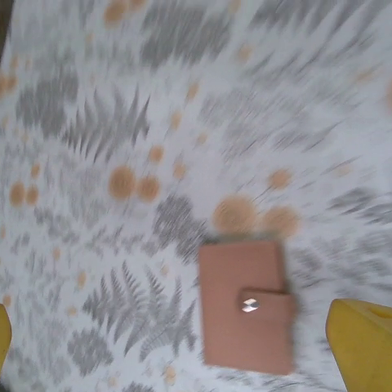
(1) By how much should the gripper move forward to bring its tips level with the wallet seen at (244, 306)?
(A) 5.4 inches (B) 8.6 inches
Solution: A
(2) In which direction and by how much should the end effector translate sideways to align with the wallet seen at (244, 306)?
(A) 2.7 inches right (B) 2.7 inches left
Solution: A
